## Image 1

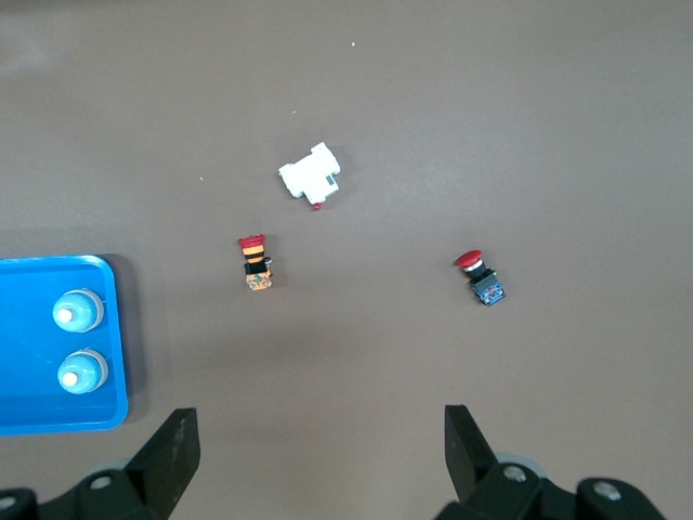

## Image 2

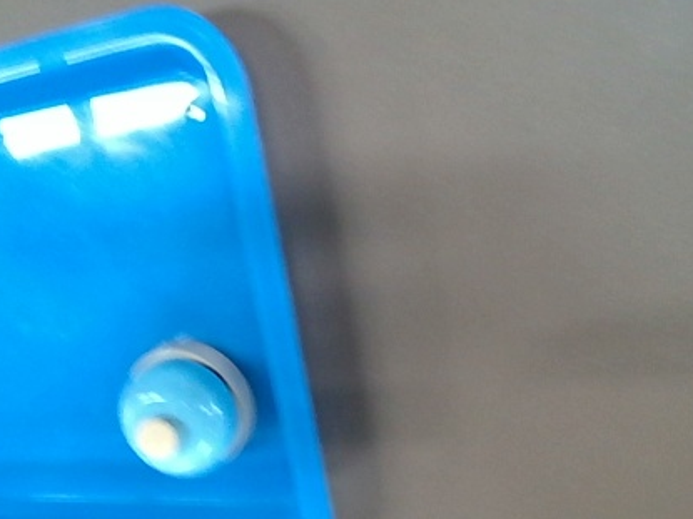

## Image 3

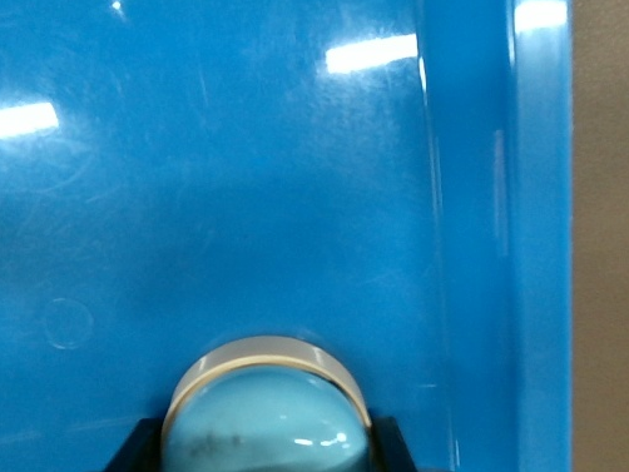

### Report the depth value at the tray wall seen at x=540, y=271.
Roughly 11.7 centimeters

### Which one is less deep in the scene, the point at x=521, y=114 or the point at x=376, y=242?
The point at x=521, y=114

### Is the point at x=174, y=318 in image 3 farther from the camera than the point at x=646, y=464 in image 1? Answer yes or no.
No

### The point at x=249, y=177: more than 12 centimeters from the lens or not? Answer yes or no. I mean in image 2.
Yes

